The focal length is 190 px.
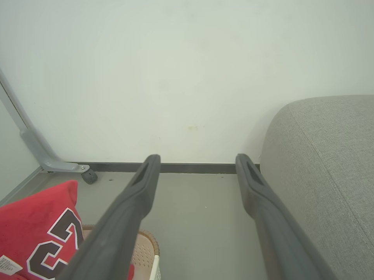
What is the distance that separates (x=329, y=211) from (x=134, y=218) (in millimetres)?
255

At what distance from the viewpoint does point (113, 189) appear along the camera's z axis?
717 mm

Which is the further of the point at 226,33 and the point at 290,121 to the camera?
the point at 226,33

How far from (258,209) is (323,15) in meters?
0.54

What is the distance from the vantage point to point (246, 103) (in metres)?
0.55

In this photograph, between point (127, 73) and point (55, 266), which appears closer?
point (55, 266)

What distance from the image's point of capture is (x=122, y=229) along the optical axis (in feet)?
0.22

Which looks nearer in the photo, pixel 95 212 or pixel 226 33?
pixel 226 33

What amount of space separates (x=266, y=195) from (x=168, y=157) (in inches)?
25.74

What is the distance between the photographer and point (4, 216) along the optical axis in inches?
9.28

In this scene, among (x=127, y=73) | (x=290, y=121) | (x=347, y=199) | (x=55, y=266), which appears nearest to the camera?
(x=347, y=199)

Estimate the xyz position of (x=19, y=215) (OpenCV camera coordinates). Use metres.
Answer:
(-0.220, 0.099, 0.247)

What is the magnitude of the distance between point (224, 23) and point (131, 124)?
16.43 inches

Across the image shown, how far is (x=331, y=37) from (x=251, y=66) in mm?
197

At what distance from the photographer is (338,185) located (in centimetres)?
22.4

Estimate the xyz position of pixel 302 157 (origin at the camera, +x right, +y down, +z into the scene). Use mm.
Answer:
(202, 29, 304)

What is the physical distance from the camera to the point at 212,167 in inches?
27.61

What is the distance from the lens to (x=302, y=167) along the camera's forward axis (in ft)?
0.97

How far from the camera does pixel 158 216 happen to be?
23.38 inches

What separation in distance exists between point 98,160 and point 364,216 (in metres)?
0.82

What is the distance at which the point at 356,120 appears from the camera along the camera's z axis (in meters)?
0.30

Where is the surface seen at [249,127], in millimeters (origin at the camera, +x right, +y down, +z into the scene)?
(203, -43, 589)

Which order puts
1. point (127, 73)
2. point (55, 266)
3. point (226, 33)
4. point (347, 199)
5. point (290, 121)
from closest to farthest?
1. point (347, 199)
2. point (55, 266)
3. point (290, 121)
4. point (226, 33)
5. point (127, 73)
